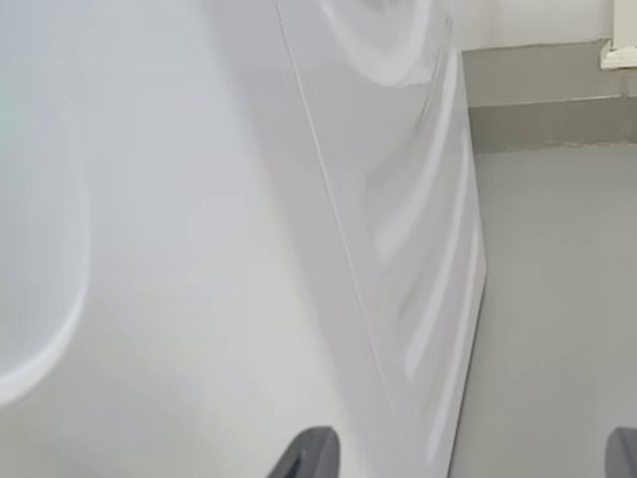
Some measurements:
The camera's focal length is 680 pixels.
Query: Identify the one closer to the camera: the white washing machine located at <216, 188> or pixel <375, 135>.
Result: the white washing machine located at <216, 188>
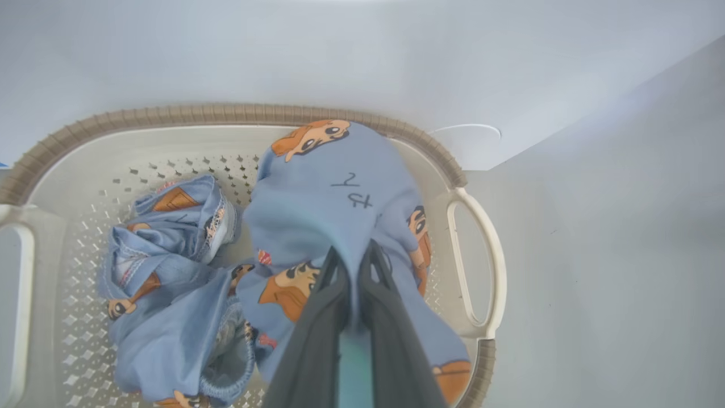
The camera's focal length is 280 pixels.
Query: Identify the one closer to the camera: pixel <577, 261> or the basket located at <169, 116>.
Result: the basket located at <169, 116>
